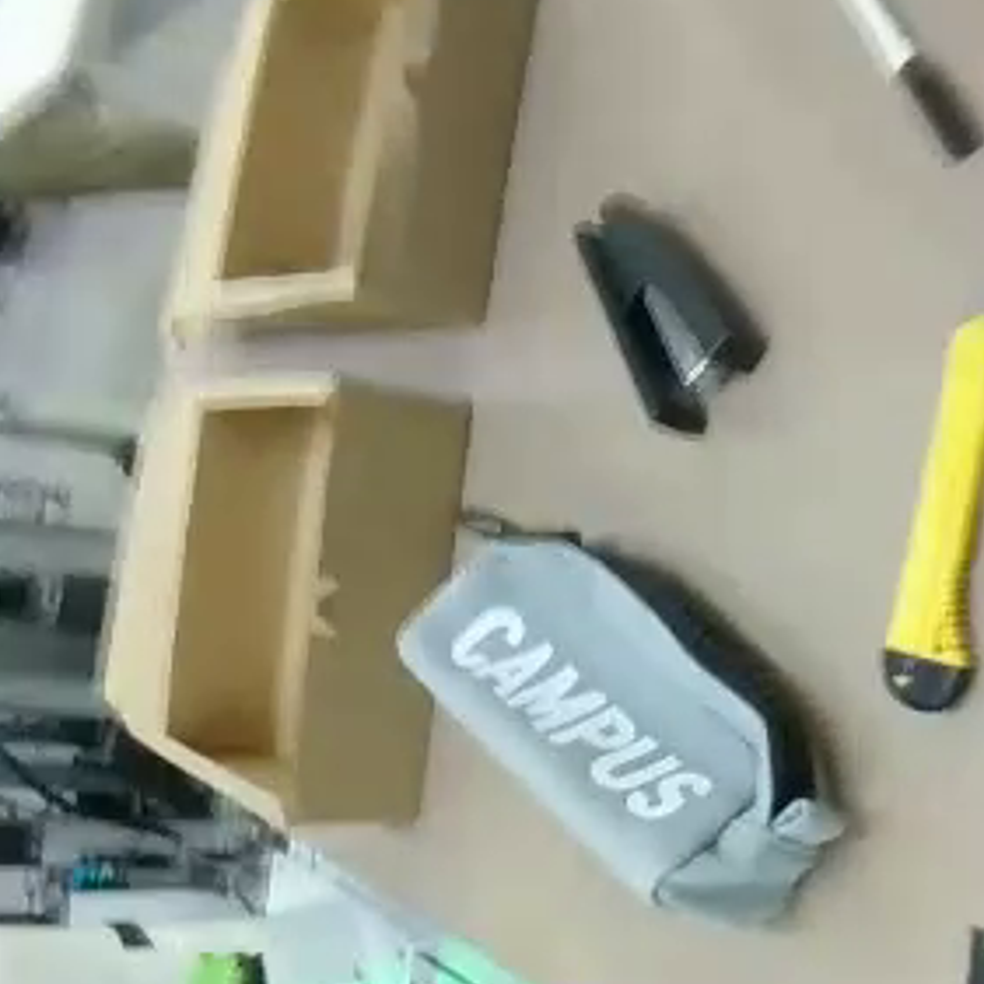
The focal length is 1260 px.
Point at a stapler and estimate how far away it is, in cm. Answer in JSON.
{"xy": [684, 334], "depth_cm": 53.8}
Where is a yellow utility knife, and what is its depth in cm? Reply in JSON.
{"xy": [926, 642], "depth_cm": 44.9}
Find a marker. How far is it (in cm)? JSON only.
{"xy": [894, 54], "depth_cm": 47.8}
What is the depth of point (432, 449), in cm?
67.3
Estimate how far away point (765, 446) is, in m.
0.530
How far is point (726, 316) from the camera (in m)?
0.525
